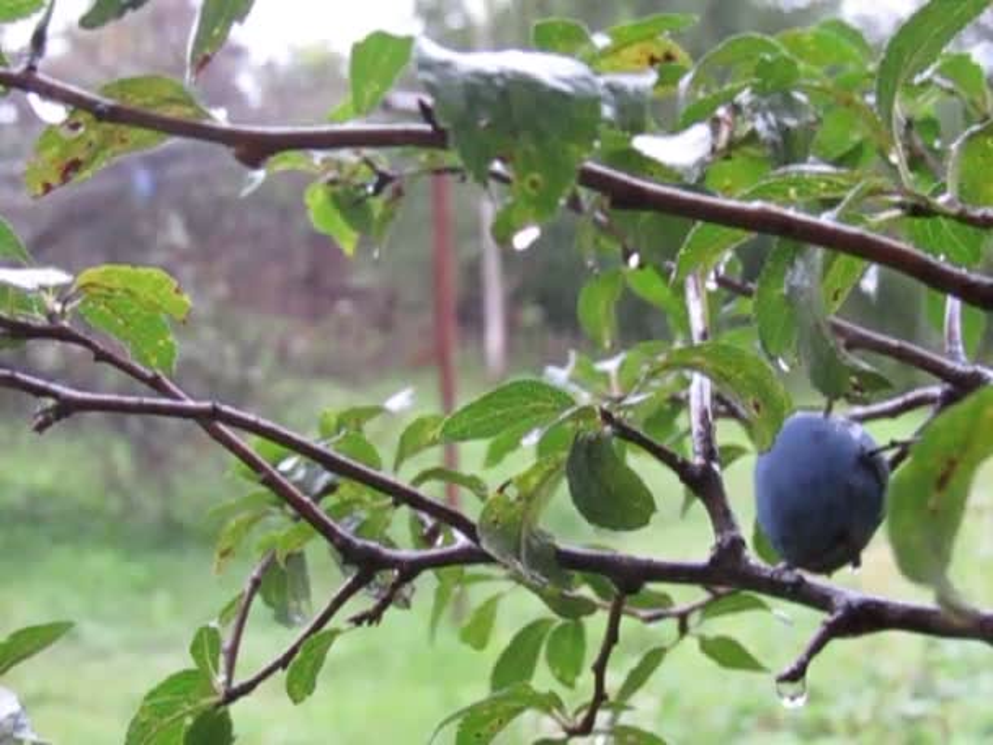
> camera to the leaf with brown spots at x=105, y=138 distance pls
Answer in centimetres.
It's 47.3 centimeters away.
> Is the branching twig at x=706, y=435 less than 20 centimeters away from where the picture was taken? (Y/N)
N.
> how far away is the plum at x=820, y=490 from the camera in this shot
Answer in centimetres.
The camera is 45.0 centimeters from the plum at x=820, y=490.
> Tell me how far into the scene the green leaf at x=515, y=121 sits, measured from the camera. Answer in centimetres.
About 37.1 centimeters.
